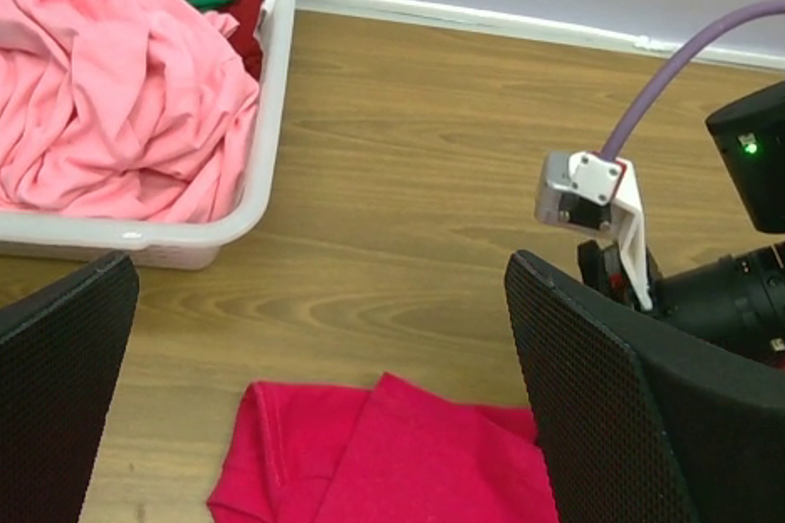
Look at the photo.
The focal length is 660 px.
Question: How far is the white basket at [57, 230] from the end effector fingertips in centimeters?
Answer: 24.1

